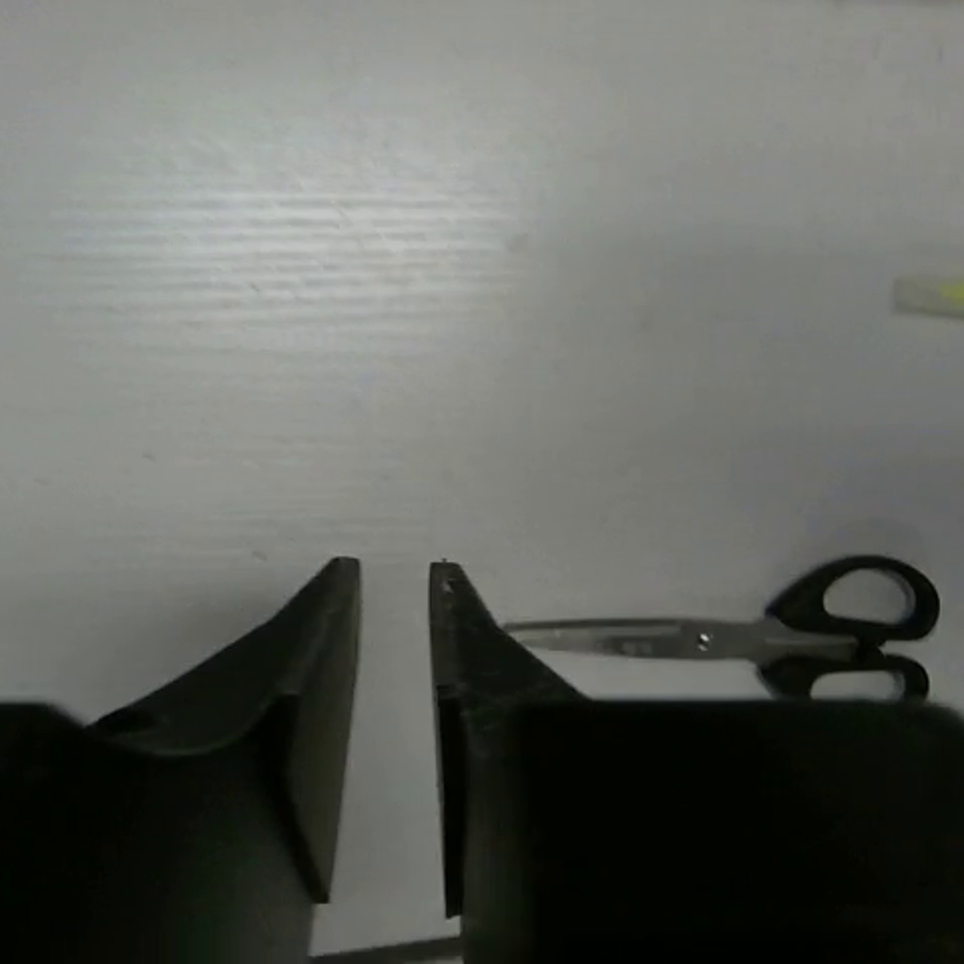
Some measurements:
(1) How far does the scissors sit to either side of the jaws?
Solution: Best guess: 13.7 cm right.
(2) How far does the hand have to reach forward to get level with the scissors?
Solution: 4.9 cm.
